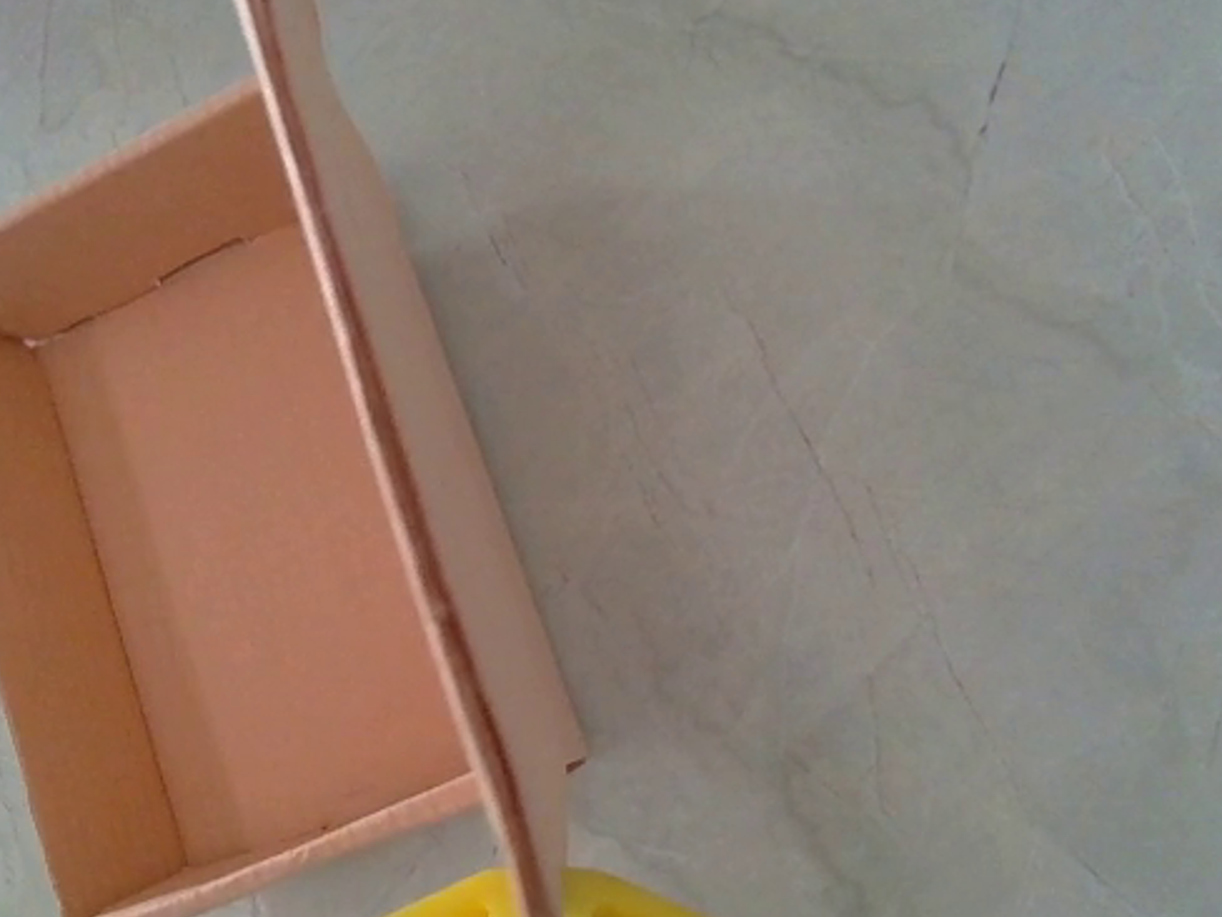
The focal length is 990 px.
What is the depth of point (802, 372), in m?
0.215
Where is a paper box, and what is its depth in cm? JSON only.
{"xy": [266, 637], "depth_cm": 23.2}
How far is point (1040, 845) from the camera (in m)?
0.192
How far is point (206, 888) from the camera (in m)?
0.191
